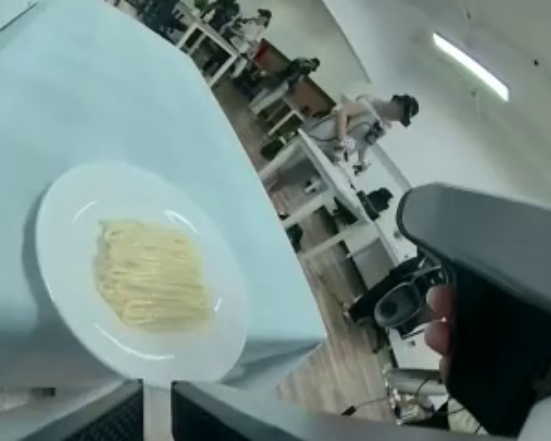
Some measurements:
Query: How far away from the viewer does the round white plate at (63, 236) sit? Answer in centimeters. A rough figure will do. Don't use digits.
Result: eleven centimetres
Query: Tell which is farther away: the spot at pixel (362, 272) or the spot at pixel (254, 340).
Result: the spot at pixel (362, 272)
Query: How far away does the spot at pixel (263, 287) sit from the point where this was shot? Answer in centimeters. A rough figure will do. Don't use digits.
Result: twenty-seven centimetres
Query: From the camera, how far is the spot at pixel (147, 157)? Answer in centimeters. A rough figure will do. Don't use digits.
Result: twenty-three centimetres
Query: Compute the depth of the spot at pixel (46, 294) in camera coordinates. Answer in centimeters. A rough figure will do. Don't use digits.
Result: nine centimetres
